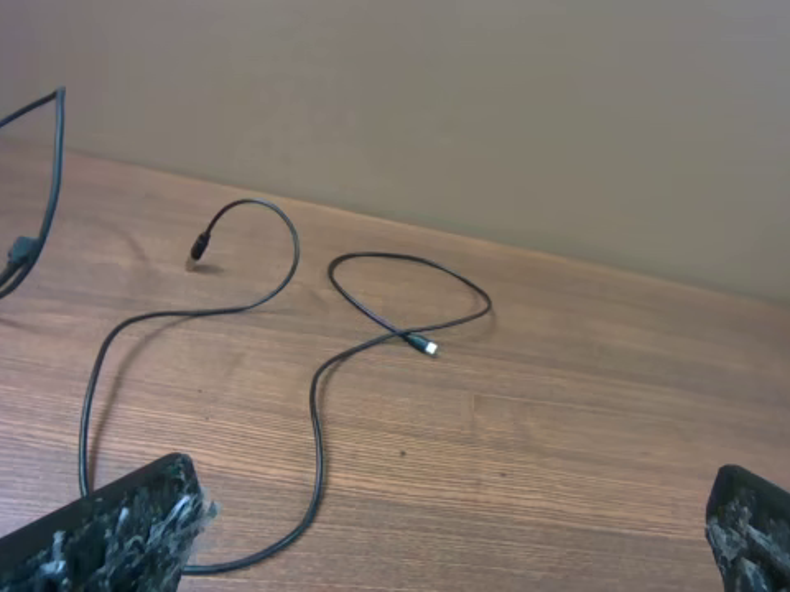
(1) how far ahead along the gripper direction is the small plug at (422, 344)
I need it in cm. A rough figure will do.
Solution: 29 cm
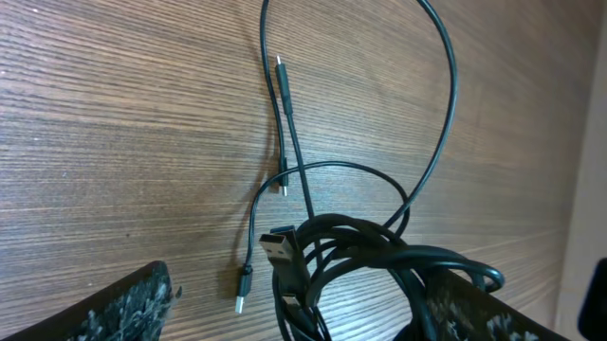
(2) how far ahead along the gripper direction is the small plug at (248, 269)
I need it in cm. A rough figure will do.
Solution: 10 cm
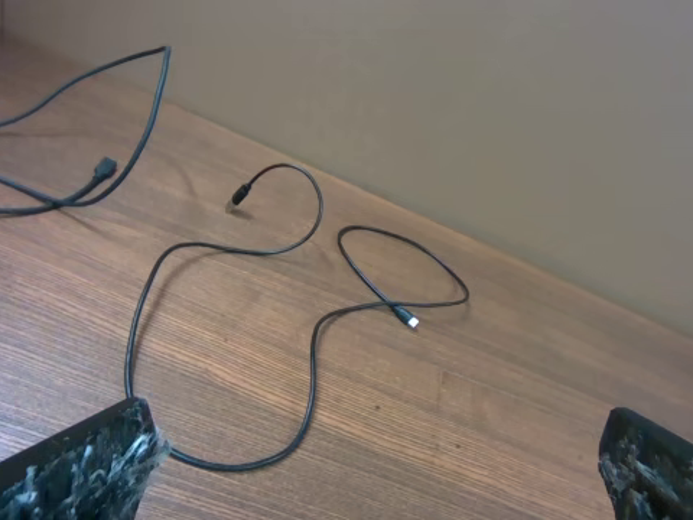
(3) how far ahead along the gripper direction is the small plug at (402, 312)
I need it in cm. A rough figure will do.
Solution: 30 cm
